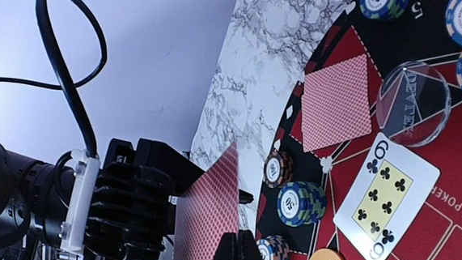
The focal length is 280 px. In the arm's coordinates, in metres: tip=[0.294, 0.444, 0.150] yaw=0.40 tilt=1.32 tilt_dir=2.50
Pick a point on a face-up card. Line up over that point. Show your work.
Face-up card: at (389, 192)
Spot straight below the gripper: (237, 243)
Gap right in the picture ≈ -0.020 m, ignoring height (the point only appears right of the landing spot because of the viewpoint)
Gap up in the picture ≈ 0.028 m
Picture right, in the arm's axes = (cos(yaw), sin(yaw)) = (cos(0.40), sin(0.40)) = (0.921, 0.389)
Picture up, in the arm's axes = (-sin(yaw), cos(yaw)) = (-0.389, 0.921)
Move = gap right · picture right + gap up · picture up = -0.020 · (0.921, 0.389) + 0.028 · (-0.389, 0.921) = (-0.029, 0.018) m
Goal = tip + move = (0.294, 0.444) + (-0.029, 0.018) = (0.265, 0.462) m
Distance to move = √((-0.029)² + 0.018²) = 0.034 m
Lined up to begin with (within 0.02 m)? 0.034 ≥ 0.02, so no
